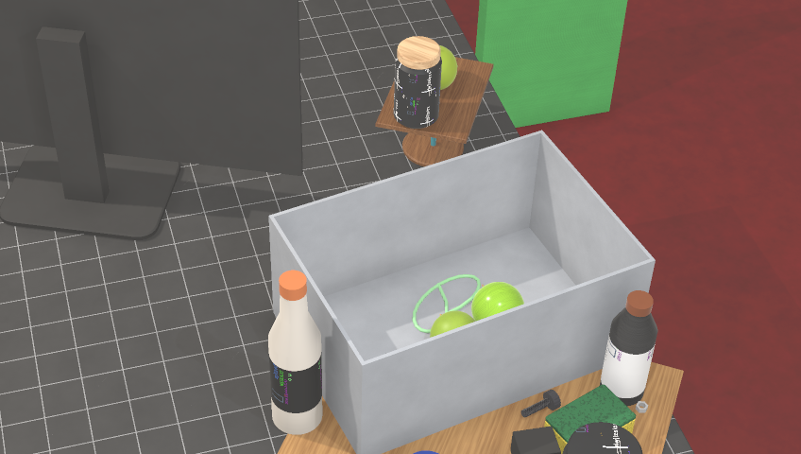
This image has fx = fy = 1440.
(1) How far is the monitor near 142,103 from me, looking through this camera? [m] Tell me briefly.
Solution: The camera is separated from the monitor near 142,103 by 1.87 m.
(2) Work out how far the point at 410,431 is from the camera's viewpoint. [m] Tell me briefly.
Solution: The distance from the camera to the point at 410,431 is 1.68 m.
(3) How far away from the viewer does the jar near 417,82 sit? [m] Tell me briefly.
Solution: In this image, the depth of the jar near 417,82 is roughly 1.89 m.
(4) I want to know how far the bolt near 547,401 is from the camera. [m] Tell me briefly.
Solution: Relative to the camera, the bolt near 547,401 sits at a depth of 1.72 m.
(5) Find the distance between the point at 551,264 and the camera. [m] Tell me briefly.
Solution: The point at 551,264 appears at a camera distance of 1.91 m.
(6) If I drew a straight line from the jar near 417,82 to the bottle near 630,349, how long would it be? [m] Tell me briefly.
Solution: The distance from the jar near 417,82 to the bottle near 630,349 is 0.47 m.
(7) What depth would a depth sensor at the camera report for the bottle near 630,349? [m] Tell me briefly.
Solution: From where the picture was taken, the bottle near 630,349 is about 1.67 m away.
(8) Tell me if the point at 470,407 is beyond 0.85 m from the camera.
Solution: yes
